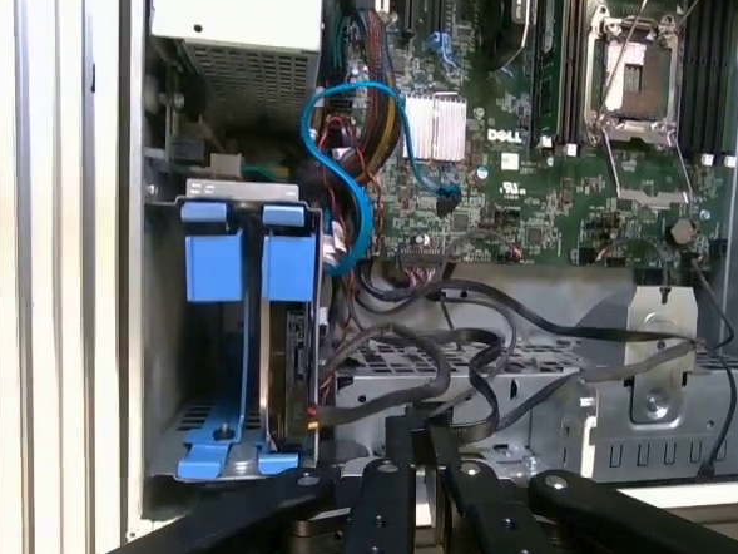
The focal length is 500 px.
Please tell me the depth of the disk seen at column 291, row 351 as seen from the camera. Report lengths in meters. 0.212 m, roughly.
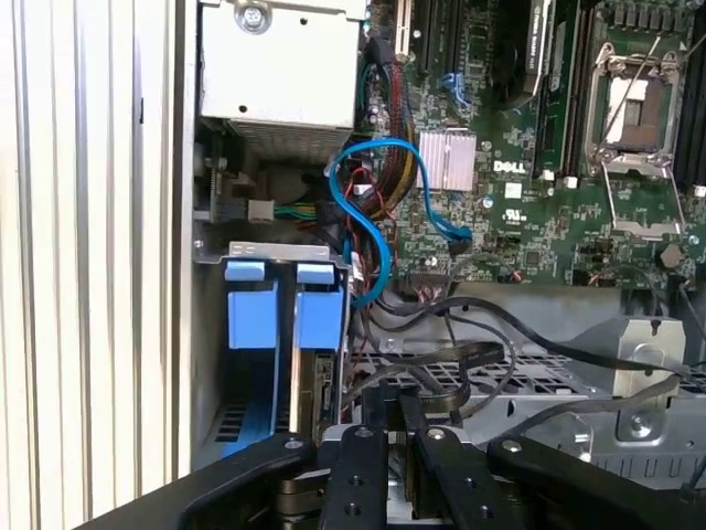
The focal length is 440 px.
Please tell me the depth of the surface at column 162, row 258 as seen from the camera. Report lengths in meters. 0.336 m, roughly.
